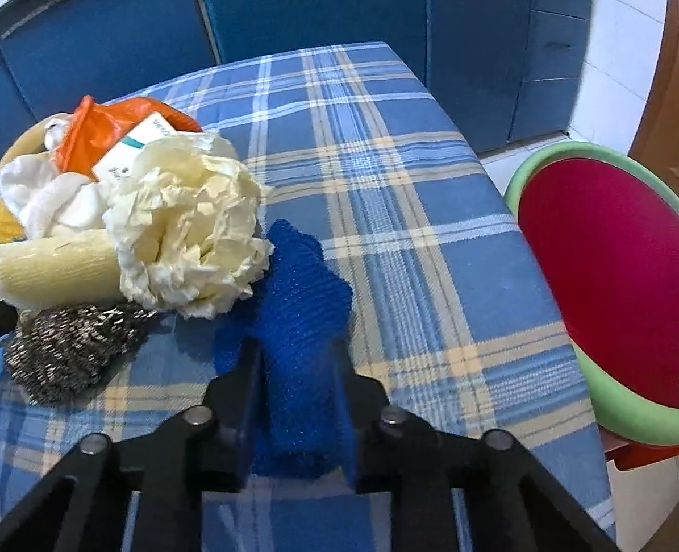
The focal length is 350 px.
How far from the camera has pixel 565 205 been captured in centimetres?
27.1

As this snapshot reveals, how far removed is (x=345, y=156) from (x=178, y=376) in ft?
0.536

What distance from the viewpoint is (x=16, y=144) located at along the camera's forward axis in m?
0.268

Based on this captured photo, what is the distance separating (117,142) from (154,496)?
0.575 feet

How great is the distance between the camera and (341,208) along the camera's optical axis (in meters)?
0.187

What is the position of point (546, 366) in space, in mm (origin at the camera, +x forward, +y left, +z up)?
(127, -89, -39)

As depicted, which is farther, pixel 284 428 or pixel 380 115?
pixel 380 115

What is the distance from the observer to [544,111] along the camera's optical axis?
0.982m

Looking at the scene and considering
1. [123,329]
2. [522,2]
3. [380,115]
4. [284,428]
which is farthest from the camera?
[522,2]

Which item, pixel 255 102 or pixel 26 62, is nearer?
pixel 255 102

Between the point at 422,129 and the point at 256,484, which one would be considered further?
the point at 422,129

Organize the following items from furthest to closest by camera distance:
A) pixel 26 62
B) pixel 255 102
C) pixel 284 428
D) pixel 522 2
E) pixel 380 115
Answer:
pixel 522 2
pixel 26 62
pixel 255 102
pixel 380 115
pixel 284 428

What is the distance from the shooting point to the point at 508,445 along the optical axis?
0.069m

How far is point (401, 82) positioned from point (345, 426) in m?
0.295

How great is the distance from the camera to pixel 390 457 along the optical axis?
71 millimetres

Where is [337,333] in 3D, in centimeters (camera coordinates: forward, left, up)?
(12.3, 0.1, -2.0)

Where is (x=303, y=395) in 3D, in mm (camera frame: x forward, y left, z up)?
(105, 11, -38)

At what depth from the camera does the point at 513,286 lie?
0.498 ft

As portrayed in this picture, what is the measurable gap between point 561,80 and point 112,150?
1321 mm

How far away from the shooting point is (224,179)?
107 millimetres

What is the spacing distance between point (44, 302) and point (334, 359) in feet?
0.415

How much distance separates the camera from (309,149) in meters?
0.224

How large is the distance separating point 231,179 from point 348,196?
0.095 m
